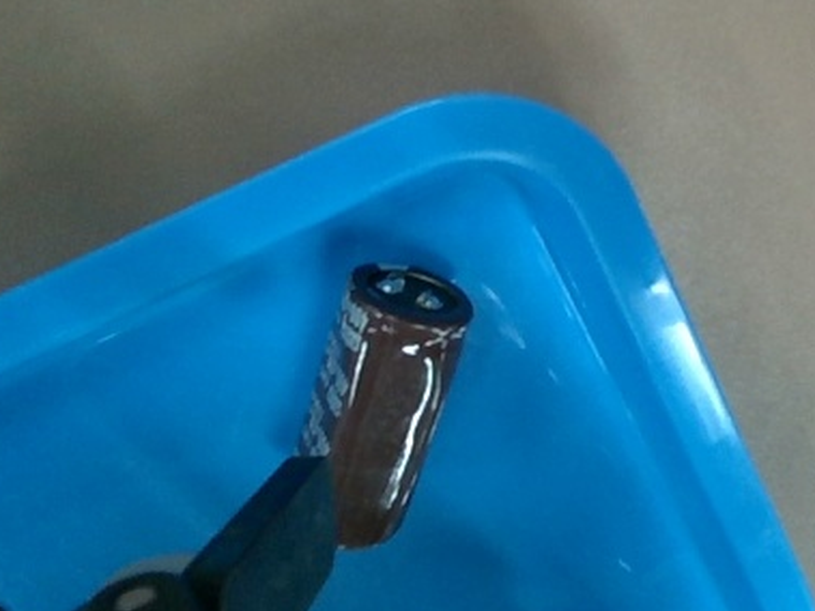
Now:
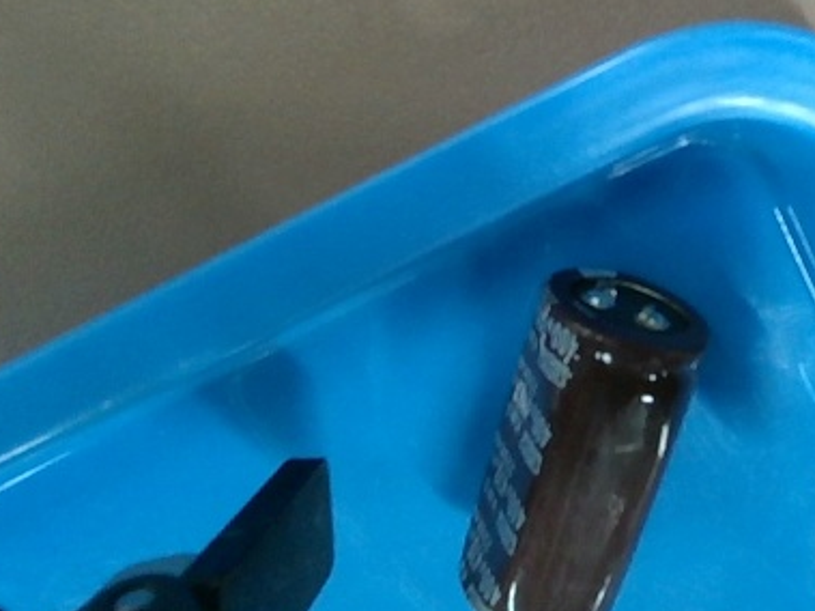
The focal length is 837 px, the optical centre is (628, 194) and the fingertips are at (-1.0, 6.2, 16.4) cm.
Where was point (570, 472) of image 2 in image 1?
[363, 413]
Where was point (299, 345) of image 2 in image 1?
[154, 319]
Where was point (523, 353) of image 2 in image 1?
[331, 326]
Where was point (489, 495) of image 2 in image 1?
[305, 435]
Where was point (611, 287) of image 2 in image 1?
[401, 277]
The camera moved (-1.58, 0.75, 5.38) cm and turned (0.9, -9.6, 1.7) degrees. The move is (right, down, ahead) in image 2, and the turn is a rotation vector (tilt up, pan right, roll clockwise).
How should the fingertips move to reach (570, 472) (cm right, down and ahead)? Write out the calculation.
In image 1: (363, 413)
Lens distortion: small
Corrected for the turn = (363, 413) rotated by (-0.9, 9.6, -1.7) degrees = (517, 424)
Shift in x = 517 - 570 = -53 px
Pixels from centre = 517 - 628 = -111 px
Depth = (focal length * move right - pixels from centre * move ahead) / shift = (837 * (-1.58) - (-111) * 5.38) / (-53) = (-1322.46 - (-597.18)) / (-53) = -725.28 / (-53) = 13.7 cm
Right of the camera = (x - centre x) * depth / focal length = (570 - 628) * 13.7 / 837 = -0.9 cm
Down from the camera = (y - centre y) * depth / focal length = (472 - 194) * 13.7 / 837 = 4.6 cm
From the fingertips = (right, down, depth) - fingertips = (-0.9, 4.6, 13.7) - (-1.0, 6.2, 16.4) = (0.1, -1.6, -2.7) cm
Is that point where the fingertips would close? no
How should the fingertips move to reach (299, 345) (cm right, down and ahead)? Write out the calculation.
In image 1: (154, 319)
Lens distortion: small, but the point shifts too little to triangulate reliably
Estimated depth ≈ 15.4 cm
Right of the camera = (x - centre x) * depth / focal length = (299 - 628) * 15.4 / 837 = -6.1 cm
Down from the camera = (y - centre y) * depth / focal length = (345 - 194) * 15.4 / 837 = 2.8 cm
From the fingertips = (right, down, depth) - fingertips = (-6.1, 2.8, 15.4) - (-1.0, 6.2, 16.4) = (-5.1, -3.4, -1.0) cm
Is that point where the fingertips would close? no
